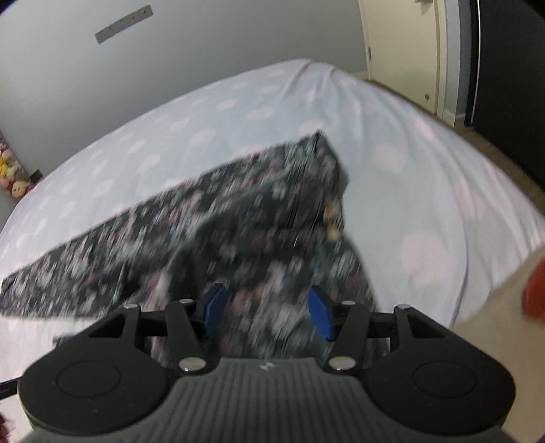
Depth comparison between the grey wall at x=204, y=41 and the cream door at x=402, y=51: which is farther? Looks like the grey wall.
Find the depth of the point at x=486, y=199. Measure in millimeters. About 272mm from the camera.
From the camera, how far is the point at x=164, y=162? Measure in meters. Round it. 0.49m, roughly.
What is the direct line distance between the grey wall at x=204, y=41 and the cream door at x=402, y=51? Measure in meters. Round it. About 1.28m, straight-line.
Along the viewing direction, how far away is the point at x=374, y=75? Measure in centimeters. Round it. Roughly 163cm.
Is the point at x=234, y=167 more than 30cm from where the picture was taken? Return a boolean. True
